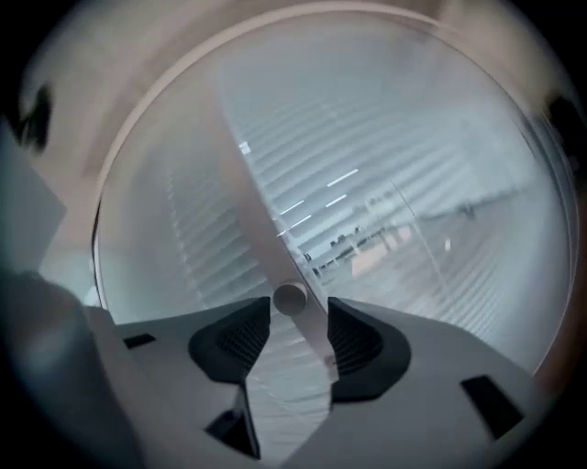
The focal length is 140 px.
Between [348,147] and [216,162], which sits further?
[216,162]

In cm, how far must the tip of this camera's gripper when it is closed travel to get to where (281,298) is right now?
1.6

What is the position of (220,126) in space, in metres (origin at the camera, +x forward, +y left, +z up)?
(0.181, 0.122, 0.176)

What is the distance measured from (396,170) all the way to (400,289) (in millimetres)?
137

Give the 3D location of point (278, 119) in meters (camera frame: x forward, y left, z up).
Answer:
(0.168, 0.023, 0.165)

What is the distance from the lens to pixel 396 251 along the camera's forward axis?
12.3cm

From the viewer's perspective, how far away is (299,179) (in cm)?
15.6

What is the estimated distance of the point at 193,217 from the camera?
0.657 ft

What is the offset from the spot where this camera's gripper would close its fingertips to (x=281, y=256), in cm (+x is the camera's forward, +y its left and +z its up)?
(2.2, 0.5, 3.0)

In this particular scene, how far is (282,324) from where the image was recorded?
0.154 meters

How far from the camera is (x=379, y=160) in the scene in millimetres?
142

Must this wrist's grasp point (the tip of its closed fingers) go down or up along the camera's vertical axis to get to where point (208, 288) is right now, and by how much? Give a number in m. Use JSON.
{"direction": "down", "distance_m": 0.032}

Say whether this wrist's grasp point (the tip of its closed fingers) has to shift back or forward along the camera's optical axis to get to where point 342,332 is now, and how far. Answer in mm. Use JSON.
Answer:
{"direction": "back", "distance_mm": 23}

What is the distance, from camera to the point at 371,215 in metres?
0.139

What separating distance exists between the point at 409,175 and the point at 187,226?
337 millimetres

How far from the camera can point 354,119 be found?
0.497ft

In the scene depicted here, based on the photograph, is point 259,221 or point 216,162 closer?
point 259,221

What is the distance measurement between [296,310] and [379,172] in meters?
0.175

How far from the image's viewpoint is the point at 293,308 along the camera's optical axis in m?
0.116

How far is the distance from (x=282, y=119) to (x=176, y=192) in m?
0.233

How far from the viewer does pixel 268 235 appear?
13.3 cm

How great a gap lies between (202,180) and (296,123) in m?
0.176

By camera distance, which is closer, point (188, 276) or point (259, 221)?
point (259, 221)

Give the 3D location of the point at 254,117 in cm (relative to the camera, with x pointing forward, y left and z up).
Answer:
(17.6, 6.2, 18.1)
